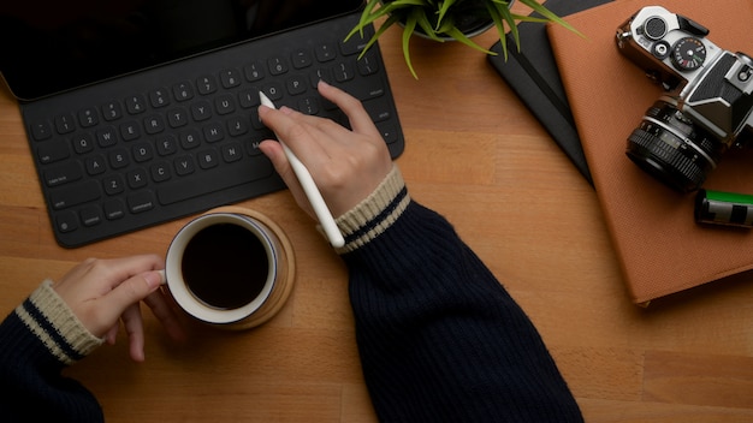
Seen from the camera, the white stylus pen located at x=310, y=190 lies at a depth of 74.7 cm.
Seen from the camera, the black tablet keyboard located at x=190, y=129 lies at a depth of 79.9 cm.
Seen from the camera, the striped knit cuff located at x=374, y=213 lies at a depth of 76.8 cm.
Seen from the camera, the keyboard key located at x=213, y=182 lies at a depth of 79.6 cm.
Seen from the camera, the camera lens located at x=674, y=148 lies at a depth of 74.8 cm.
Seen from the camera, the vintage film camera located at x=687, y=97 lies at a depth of 75.0 cm.
